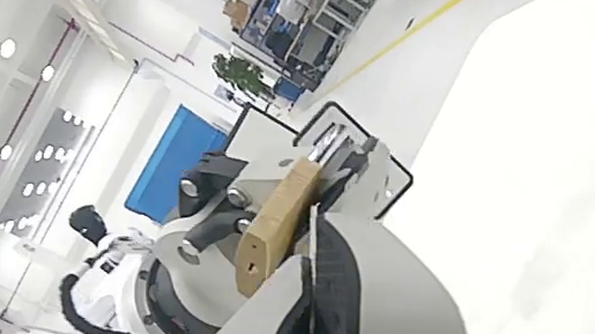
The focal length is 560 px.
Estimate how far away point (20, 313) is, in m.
5.670
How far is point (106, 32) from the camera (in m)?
5.649
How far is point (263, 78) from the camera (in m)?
5.220
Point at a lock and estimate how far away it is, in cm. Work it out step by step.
Location: (273, 224)
Edges: (235, 276), (349, 135)
Apparent span = sqrt((349 - 235)^2 + (276 - 135)^2) = 181 px
Physical span: about 5.8 cm
Distance from the camera = focal length * physical span / apparent span = 560 * 5.8 / 181 = 17.9 cm
